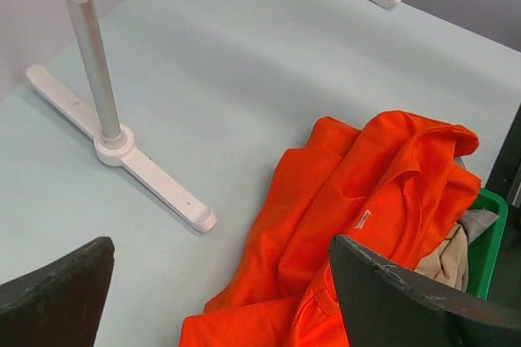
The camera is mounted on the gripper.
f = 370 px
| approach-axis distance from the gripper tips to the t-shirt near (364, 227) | 0.149 m. |
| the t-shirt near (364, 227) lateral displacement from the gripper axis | 0.152 m to the right. |
